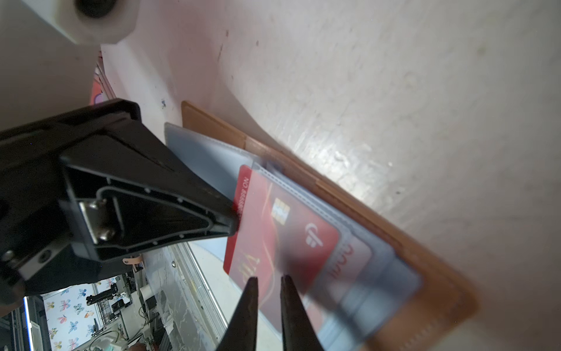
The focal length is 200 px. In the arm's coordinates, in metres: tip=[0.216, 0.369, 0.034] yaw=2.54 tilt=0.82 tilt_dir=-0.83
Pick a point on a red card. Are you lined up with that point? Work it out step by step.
Red card: pixel (273, 234)
Spot straight below the gripper: (280, 276)
Error right in the image ≈ -0.005 m
Error up in the image ≈ 0.021 m
Image right, in the arm's axes = (cos(yaw), sin(yaw)) = (cos(2.54), sin(2.54)) = (-0.824, 0.566)
Image up, in the arm's axes = (-sin(yaw), cos(yaw)) = (-0.566, -0.824)
Move = error right · image right + error up · image up = -0.005 · (-0.824, 0.566) + 0.021 · (-0.566, -0.824) = (-0.008, -0.020) m
Target = tip + move = (0.216, 0.369) + (-0.008, -0.020) = (0.208, 0.349) m
Distance to move = √((-0.008)² + (-0.020)²) = 0.022 m
Lined up (within 0.02 m)? 0.022 ≥ 0.02, so no
